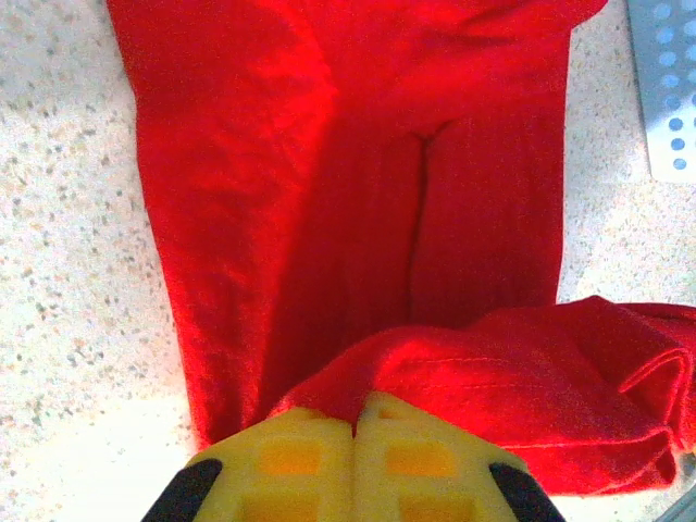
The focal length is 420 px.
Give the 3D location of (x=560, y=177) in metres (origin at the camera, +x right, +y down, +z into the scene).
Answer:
(0.135, -0.053, 0.268)

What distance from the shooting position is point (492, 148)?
238mm

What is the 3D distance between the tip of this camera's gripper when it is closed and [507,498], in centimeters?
4.3

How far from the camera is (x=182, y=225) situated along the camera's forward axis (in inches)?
6.83

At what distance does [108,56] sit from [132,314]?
102mm

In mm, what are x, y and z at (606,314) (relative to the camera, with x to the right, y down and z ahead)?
(107, 22, 173)

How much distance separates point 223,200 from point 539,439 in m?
0.15

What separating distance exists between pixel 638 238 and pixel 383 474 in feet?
1.18

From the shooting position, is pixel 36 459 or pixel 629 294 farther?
pixel 629 294

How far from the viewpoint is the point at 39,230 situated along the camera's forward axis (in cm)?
15.8

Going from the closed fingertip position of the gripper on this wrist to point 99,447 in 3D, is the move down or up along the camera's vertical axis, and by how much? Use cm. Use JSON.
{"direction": "down", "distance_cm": 4.6}

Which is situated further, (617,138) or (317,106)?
(617,138)

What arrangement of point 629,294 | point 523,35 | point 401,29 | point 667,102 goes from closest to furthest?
point 401,29
point 523,35
point 667,102
point 629,294

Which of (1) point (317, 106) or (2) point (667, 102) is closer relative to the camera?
(1) point (317, 106)

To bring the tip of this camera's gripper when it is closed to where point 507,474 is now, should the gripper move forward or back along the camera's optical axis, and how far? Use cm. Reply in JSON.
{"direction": "back", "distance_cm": 3.3}

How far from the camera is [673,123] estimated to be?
0.29 meters

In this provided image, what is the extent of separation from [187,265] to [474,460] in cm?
14.6

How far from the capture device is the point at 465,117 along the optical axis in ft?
0.74

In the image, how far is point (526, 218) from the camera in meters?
0.26

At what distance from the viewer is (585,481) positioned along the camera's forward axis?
6.04 inches

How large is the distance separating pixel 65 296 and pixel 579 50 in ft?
1.04

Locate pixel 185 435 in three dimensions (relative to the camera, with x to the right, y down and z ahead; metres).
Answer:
(-0.075, 0.081, 0.195)

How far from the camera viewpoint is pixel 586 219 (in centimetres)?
30.0

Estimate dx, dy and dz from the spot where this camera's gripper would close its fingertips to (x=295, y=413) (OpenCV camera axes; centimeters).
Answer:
(-1.1, -0.6, -1.4)

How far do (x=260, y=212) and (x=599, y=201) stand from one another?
0.25m

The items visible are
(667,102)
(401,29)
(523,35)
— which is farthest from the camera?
(667,102)

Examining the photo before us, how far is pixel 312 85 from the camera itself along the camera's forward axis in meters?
0.18
